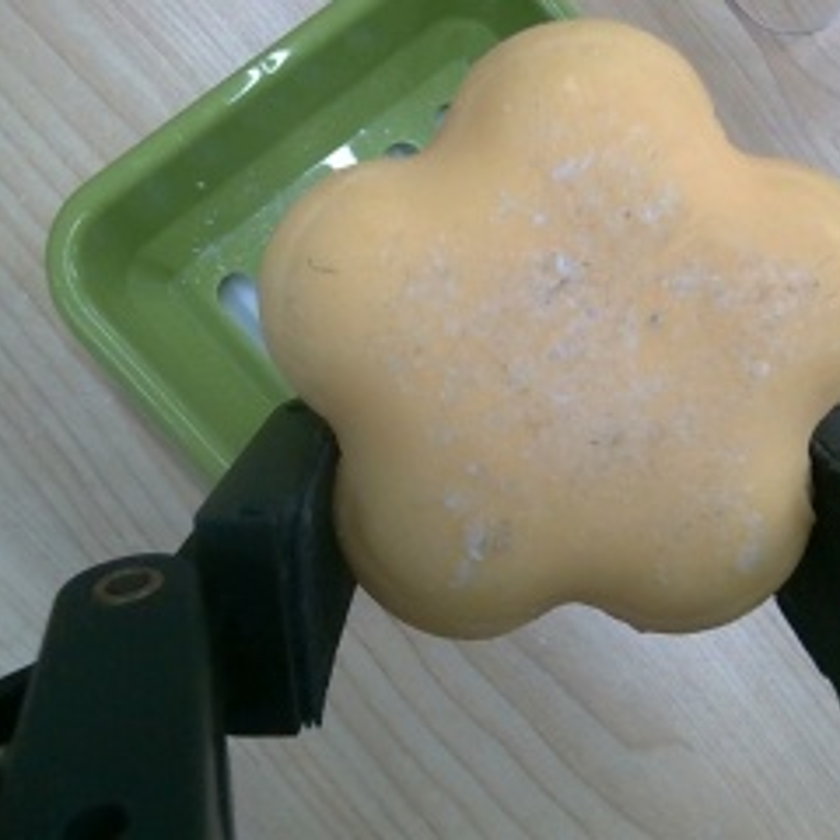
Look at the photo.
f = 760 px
Input: open gripper how much for the soap at column 568, row 330?
a. 9.5 cm
b. 6.3 cm
Output: b
Input: Depth of the dish at column 166, row 264 from the viewer?
a. 16.2 cm
b. 30.4 cm
Output: a
